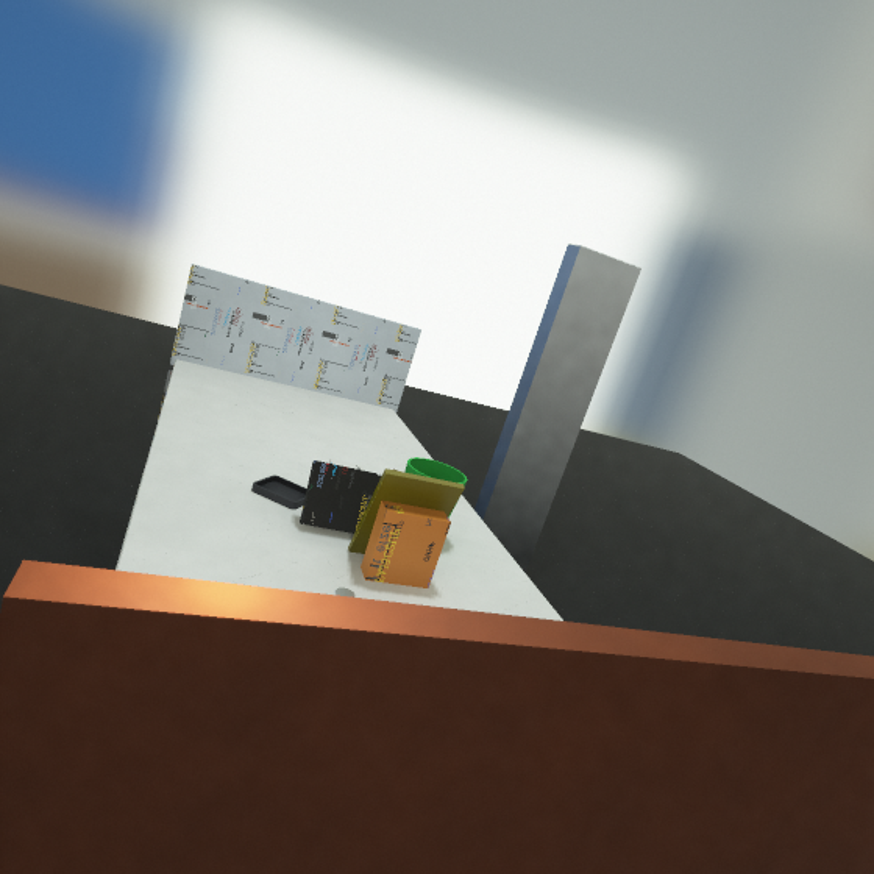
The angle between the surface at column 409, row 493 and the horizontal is 69°.
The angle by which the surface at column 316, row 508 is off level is 67°.
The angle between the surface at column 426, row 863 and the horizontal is 90°.
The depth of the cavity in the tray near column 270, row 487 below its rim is 0.8 centimetres.
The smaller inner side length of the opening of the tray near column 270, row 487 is 5.6 centimetres.
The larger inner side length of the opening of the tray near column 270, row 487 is 6.8 centimetres.
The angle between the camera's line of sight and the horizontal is 14°.
